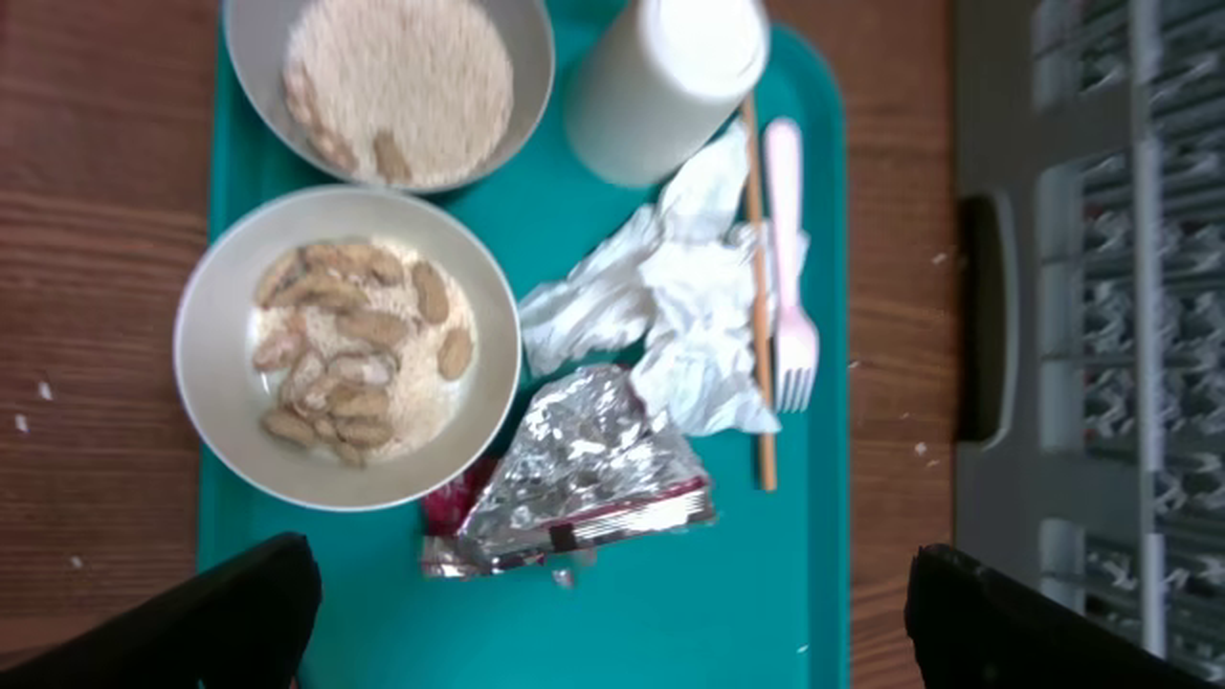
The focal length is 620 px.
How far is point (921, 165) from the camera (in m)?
0.383
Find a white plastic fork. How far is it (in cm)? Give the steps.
Location: (797, 343)
Edges: (786, 119), (798, 409)
Size in the image = √((798 - 786)² + (409 - 119)²) = 290 px
Real size ≈ 15.8 cm
Distance = focal length × real size / size in the image = 620 × 15.8 / 290 = 33.8 cm
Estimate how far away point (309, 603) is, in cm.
9.3
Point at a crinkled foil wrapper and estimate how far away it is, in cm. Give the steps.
Location: (601, 479)
Edges: (535, 397), (572, 550)
Size in the image = √((572 - 535)² + (550 - 397)²) = 157 px
Real size ≈ 6.5 cm
Distance = focal length × real size / size in the image = 620 × 6.5 / 157 = 25.7 cm
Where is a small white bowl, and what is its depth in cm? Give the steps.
Location: (320, 213)
Edges: (347, 186), (347, 510)
Size in the image = 510 - 186 = 324 px
Real size ≈ 11.9 cm
Distance = focal length × real size / size in the image = 620 × 11.9 / 324 = 22.8 cm
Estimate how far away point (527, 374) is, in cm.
29.1
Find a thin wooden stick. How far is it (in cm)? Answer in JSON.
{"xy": [768, 467], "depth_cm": 32.1}
